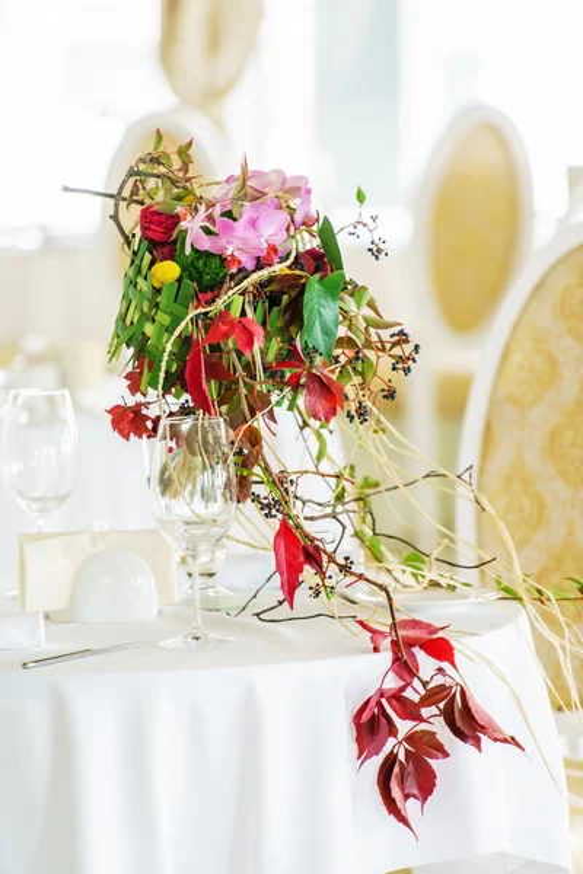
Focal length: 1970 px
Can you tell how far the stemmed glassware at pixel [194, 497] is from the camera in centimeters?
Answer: 165
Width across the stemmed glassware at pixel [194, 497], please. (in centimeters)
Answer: 7
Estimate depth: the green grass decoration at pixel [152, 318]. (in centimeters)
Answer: 180
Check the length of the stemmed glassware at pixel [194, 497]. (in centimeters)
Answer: 20
